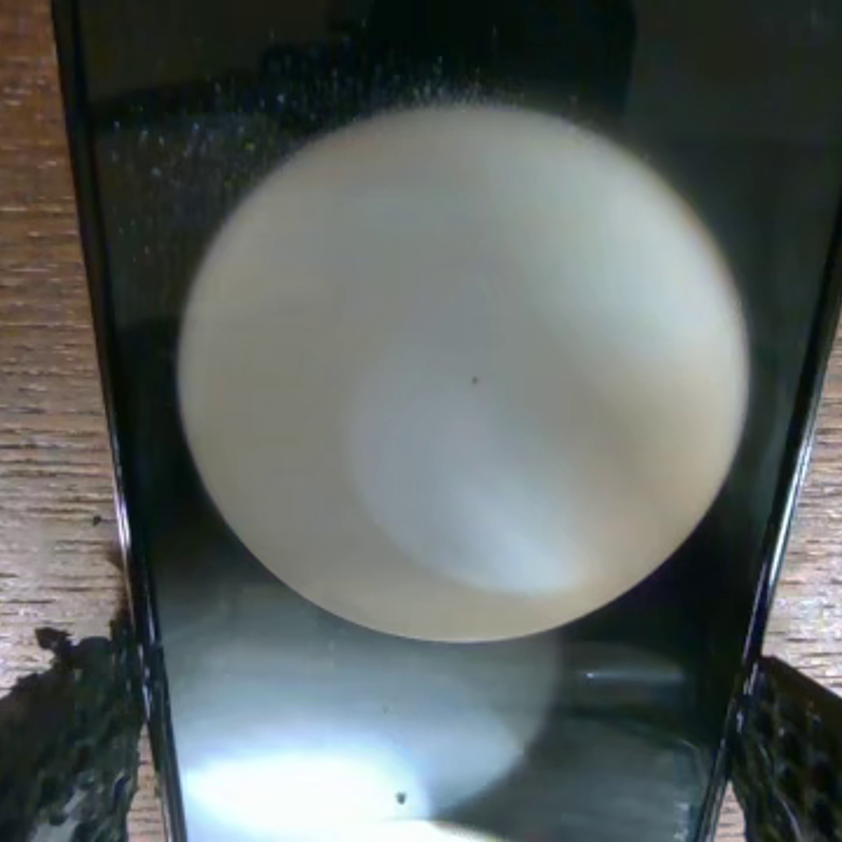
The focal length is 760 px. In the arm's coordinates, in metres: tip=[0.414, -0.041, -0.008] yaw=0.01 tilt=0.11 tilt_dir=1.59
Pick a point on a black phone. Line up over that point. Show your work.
Black phone: at (337, 726)
Spot straight below the gripper: (443, 689)
Gap right in the picture ≈ -0.013 m
Gap up in the picture ≈ -0.007 m
Picture right, in the arm's axes = (cos(yaw), sin(yaw)) = (cos(0.01), sin(0.01)) = (1.000, 0.010)
Picture up, in the arm's axes = (-sin(yaw), cos(yaw)) = (-0.010, 1.000)
Move = gap right * picture right + gap up * picture up = -0.013 * (1.000, 0.010) + (-0.007) * (-0.010, 1.000) = (-0.013, -0.007) m
Target = tip + move = (0.414, -0.041) + (-0.013, -0.007) = (0.401, -0.048) m
Length of the move = sqrt((-0.013)^2 + (-0.007)^2) = 0.015 m
Lined up before moving (within 0.02 m)? 0.015 < 0.02, so yes
